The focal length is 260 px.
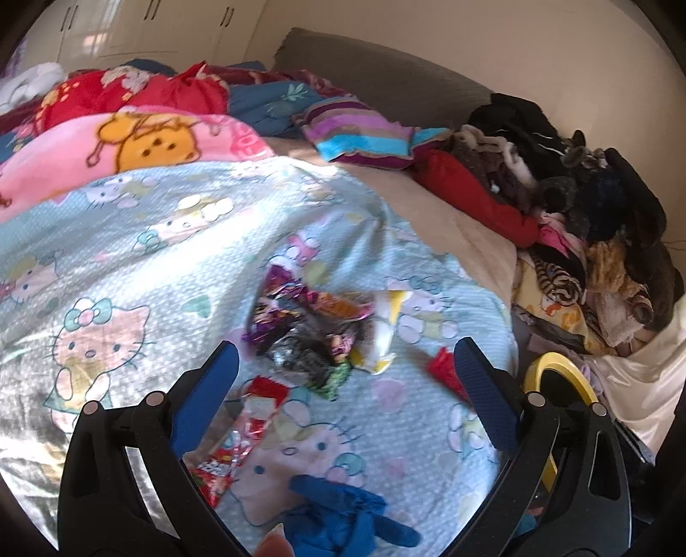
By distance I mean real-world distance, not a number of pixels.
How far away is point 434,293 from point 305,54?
2058 millimetres

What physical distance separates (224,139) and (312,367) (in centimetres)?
41.7

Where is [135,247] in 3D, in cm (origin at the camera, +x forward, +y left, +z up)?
(21.8, 22.2, 2.8)

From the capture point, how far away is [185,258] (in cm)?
23.2

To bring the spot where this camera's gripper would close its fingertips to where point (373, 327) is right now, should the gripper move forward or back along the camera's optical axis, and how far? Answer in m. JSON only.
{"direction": "forward", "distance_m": 0.094}

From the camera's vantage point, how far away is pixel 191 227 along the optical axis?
0.272 metres

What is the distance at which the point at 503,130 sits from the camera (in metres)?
0.852

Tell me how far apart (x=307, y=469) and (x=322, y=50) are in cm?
216.5

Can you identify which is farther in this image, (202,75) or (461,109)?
(461,109)

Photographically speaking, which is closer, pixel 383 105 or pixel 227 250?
pixel 227 250

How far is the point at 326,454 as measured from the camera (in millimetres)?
155

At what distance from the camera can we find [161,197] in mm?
289

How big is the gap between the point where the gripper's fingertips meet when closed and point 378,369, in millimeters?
104

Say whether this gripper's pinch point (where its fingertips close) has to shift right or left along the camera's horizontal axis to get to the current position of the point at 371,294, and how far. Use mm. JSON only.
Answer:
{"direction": "right", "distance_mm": 28}

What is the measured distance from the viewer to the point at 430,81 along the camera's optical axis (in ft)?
3.931

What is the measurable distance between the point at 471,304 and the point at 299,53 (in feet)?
6.994

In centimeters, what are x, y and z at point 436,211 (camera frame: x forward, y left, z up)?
(66.7, -25.1, 16.4)

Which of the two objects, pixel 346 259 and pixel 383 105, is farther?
pixel 383 105

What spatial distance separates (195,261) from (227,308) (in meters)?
0.069

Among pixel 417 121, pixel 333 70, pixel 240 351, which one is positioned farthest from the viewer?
pixel 333 70

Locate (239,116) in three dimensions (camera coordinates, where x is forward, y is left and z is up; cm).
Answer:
(59.9, 28.6, 43.3)

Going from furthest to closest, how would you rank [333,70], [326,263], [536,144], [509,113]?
[333,70], [509,113], [536,144], [326,263]

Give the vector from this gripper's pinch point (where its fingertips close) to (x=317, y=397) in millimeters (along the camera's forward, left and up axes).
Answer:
(60, 19, -63)

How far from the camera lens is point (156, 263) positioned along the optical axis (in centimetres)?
20.7

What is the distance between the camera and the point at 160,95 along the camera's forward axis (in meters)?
0.401

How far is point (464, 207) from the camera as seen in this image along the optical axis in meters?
0.776

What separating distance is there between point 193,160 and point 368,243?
0.326 m
